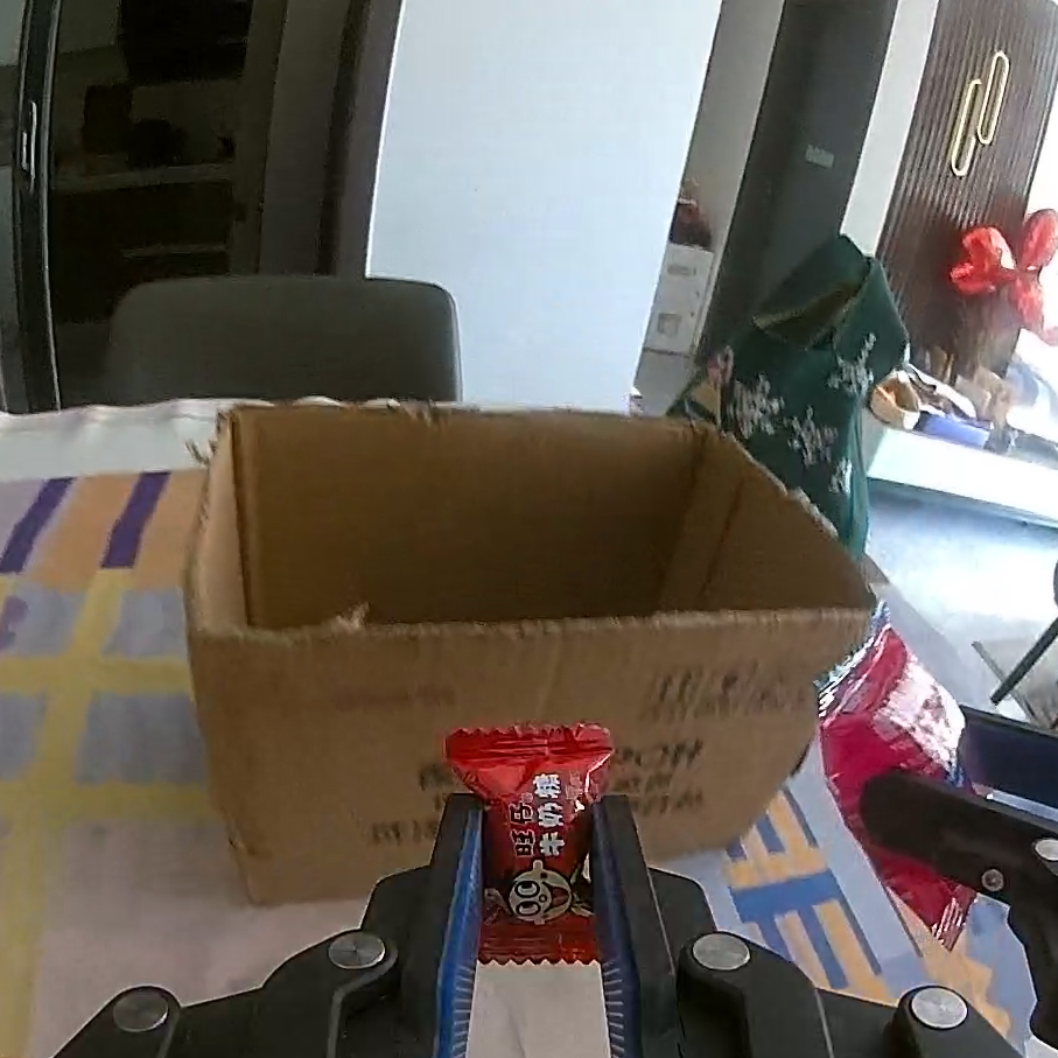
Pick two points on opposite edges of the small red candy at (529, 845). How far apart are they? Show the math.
Physical span ≈ 4.0 cm
Edge pixels: (529, 727), (529, 960)
Span in the image = 960 - 727 = 233 px
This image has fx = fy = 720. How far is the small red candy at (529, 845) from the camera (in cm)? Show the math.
Distance from the camera = focal length * physical span / span in the image = 720 * 4.0 / 233 = 12.4 cm
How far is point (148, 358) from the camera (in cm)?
60.2
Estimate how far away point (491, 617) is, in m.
0.377
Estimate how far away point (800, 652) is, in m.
0.232
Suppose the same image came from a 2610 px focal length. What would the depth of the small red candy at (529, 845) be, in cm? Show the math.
Distance from the camera = focal length * physical span / span in the image = 2610 * 4.0 / 233 = 44.8 cm
